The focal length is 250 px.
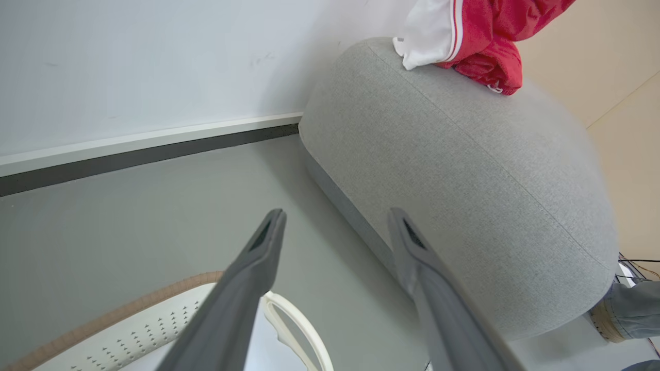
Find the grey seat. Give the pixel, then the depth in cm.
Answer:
[463, 169], 34.9 cm

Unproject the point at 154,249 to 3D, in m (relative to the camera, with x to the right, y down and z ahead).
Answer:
(-0.280, 0.087, 0.392)

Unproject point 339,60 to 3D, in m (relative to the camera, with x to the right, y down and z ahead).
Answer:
(0.015, -0.240, 0.444)

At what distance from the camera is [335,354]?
16.23 inches

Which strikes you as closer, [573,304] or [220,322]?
[220,322]

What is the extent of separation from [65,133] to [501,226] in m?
0.631

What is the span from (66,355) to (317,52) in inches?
23.90

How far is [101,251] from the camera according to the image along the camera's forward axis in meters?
0.359

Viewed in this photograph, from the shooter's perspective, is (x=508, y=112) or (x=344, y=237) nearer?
(x=508, y=112)

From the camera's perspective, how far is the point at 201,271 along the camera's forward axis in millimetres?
404

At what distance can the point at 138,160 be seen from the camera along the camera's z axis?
0.457m

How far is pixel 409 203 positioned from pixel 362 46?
0.920 ft

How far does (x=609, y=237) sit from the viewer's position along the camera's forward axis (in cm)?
32.8

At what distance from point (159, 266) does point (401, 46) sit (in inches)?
20.21

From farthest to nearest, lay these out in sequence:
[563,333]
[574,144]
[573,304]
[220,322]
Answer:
[563,333]
[574,144]
[573,304]
[220,322]

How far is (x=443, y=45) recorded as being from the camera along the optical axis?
1.194 feet

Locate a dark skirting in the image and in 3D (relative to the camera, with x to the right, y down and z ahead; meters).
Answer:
[129, 157], at (-0.362, -0.068, 0.441)

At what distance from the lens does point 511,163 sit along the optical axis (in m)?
0.338

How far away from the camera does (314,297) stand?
0.458 metres
